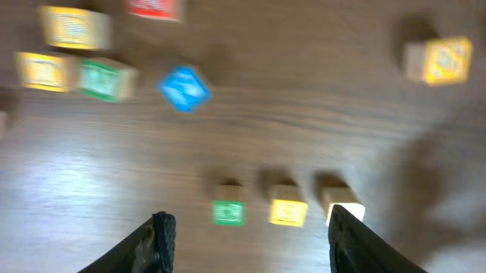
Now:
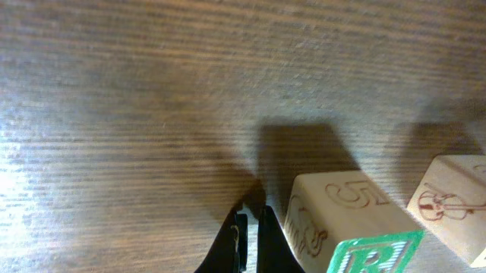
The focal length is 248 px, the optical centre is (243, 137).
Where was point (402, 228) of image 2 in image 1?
[224, 201]
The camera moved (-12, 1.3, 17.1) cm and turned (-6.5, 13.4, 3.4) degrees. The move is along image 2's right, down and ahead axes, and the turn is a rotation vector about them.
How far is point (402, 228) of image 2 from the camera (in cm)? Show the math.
Same point in image 1: (224, 201)
Lens distortion: small
Corrected for the turn = (224, 201) rotated by (6.5, -13.4, -3.4) degrees = (168, 177)
Disparity in x = 168 − 402 = -234 px
Pixels from centre = 168 − 243 = -75 px
Depth = (focal length × move right − pixels from centre × move ahead) / disparity = (248 × (-12) − (-75) × 17.1) / (-234) = (-2976 − (-1282.5)) / (-234) = -1693.5 / (-234) = 7.2 cm
